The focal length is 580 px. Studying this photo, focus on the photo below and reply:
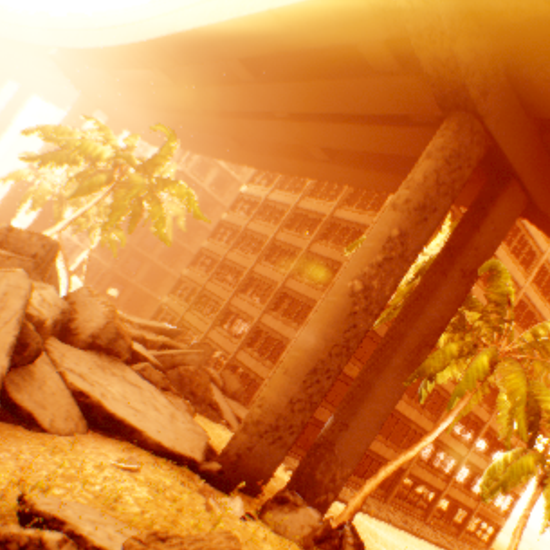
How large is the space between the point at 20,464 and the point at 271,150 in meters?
33.9

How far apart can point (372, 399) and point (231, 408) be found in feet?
34.5

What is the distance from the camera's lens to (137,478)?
12.1 m

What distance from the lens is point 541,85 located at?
16891mm

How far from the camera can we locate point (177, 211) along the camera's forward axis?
5779 centimetres

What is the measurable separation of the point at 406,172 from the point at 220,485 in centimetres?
1952

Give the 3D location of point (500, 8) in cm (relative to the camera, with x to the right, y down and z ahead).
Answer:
(612, -705, 1564)

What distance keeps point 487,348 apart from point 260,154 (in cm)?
2867

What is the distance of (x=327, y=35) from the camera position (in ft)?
75.5

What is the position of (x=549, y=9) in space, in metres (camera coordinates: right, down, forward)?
(6.97, -6.61, 14.51)

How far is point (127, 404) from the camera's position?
15582 millimetres

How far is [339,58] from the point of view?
26.1 meters

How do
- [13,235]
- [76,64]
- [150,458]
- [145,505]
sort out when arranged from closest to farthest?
[145,505] → [150,458] → [13,235] → [76,64]

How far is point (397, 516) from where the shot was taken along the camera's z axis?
3395cm

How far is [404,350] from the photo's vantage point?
1856cm

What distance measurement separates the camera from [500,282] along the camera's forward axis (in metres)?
18.6

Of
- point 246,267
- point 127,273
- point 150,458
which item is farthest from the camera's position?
point 127,273

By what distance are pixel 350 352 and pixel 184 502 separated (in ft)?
23.8

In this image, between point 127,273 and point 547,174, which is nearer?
point 547,174

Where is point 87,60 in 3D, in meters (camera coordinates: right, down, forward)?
(-14.00, -16.34, 51.64)

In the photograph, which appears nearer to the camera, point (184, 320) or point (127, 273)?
point (184, 320)

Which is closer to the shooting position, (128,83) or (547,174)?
(547,174)

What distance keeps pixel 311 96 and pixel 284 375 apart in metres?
16.3
